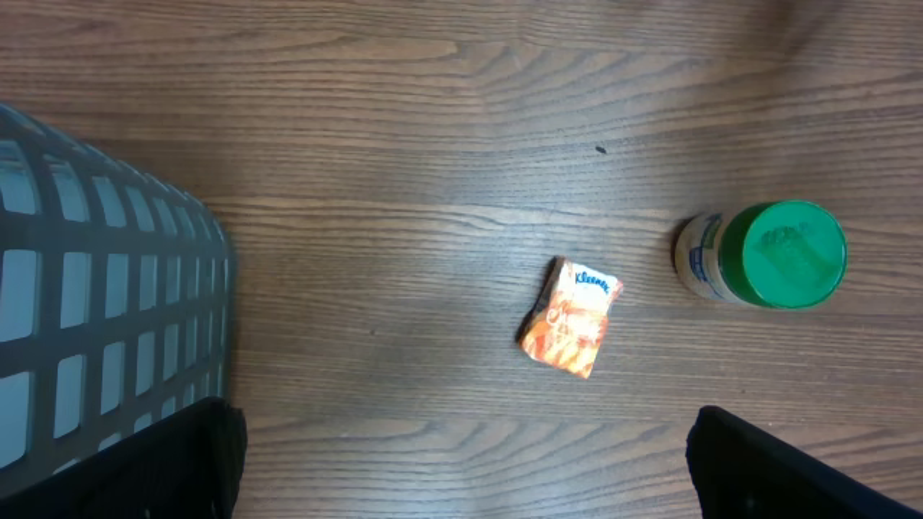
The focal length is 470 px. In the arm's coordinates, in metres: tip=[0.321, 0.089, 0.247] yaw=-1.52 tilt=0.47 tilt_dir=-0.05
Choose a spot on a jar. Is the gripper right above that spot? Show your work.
Jar: at (760, 253)
Going straight down, the gripper lands at: (444, 309)
Gap right in the image ≈ 0.185 m
Gap up in the image ≈ 0.043 m
Image right, in the arm's axes = (cos(yaw), sin(yaw)) = (cos(-1.52), sin(-1.52)) = (0.051, -0.999)
Image up, in the arm's axes = (-sin(yaw), cos(yaw)) = (0.999, 0.051)
Move = gap right × image right + gap up × image up = 0.185 × (0.051, -0.999) + 0.043 × (0.999, 0.051) = (0.052, -0.183) m
New position = tip + move = (0.321, 0.089) + (0.052, -0.183) = (0.373, -0.094) m
Length of the move = √(0.052² + (-0.183)²) = 0.190 m
Lined up (within 0.02 m)? 0.190 ≥ 0.02, so no
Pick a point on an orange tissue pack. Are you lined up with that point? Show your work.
Orange tissue pack: at (568, 319)
Going straight down, the gripper lands at: (444, 309)
Gap right in the image ≈ 0.086 m
Gap up in the image ≈ -0.003 m
Image right, in the arm's axes = (cos(yaw), sin(yaw)) = (cos(-1.52), sin(-1.52)) = (0.051, -0.999)
Image up, in the arm's axes = (-sin(yaw), cos(yaw)) = (0.999, 0.051)
Move = gap right × image right + gap up × image up = 0.086 × (0.051, -0.999) + (-0.003) × (0.999, 0.051) = (0.001, -0.086) m
New position = tip + move = (0.321, 0.089) + (0.001, -0.086) = (0.322, 0.003) m
Length of the move = √(0.001² + (-0.086)²) = 0.086 m
Lined up (within 0.02 m)? 0.086 ≥ 0.02, so no
